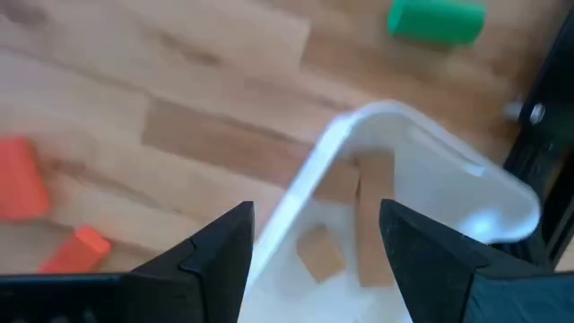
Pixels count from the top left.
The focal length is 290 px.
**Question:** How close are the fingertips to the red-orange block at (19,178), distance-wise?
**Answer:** The red-orange block at (19,178) sits 0.238 metres from the gripper's fingertips.

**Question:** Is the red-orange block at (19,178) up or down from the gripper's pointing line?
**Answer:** To aim directly at the red-orange block at (19,178), the end effector must shift, in its own frame, down.

